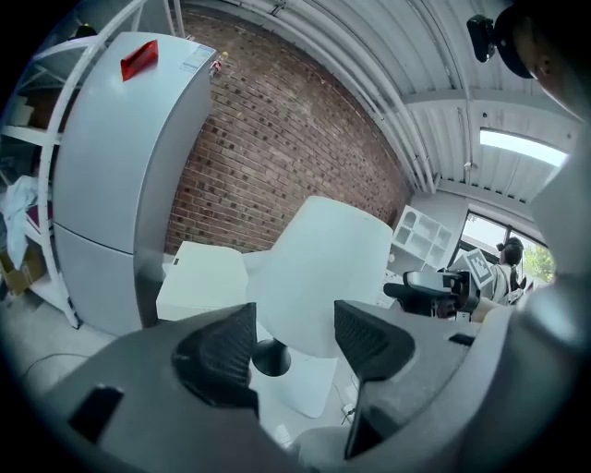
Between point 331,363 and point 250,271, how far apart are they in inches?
18.48

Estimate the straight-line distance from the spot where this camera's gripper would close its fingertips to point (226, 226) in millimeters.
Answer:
1153

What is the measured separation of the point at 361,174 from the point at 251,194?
1.328 m

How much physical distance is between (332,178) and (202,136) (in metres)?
1.236

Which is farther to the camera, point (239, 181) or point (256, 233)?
point (256, 233)

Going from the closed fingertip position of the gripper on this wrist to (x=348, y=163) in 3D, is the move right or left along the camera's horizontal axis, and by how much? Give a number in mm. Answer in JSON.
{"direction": "right", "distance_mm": 556}

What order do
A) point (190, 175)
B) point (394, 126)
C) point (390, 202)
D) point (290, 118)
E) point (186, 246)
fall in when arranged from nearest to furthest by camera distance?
1. point (186, 246)
2. point (190, 175)
3. point (290, 118)
4. point (394, 126)
5. point (390, 202)

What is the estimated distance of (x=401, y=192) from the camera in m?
2.177

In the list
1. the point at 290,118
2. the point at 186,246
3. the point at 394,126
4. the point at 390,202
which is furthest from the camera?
the point at 390,202

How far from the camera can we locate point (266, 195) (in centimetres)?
115.2

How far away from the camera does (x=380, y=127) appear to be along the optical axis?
140.8cm

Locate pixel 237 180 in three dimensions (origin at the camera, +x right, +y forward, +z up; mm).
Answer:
(-474, 1001, 425)

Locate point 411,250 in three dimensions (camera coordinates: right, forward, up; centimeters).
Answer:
(184.4, 191.2, -26.2)

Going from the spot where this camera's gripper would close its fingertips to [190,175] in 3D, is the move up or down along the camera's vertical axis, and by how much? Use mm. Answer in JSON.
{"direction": "up", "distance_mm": 483}

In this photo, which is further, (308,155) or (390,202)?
(390,202)

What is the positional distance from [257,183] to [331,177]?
2.511 feet

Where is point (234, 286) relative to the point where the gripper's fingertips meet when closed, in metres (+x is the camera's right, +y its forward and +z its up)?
(-0.190, 0.252, -0.094)

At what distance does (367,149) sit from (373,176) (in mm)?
381

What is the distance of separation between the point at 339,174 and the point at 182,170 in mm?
1426

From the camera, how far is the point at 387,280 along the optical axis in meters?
2.084

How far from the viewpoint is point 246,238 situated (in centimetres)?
119.9

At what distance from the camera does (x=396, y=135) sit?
4.668ft

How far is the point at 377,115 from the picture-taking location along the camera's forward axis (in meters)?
1.253

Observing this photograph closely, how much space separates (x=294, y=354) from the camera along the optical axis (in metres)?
0.298

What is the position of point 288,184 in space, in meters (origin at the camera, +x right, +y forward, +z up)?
(-0.089, 1.205, 0.453)

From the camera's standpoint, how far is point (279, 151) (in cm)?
106.3

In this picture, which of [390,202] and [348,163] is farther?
[390,202]
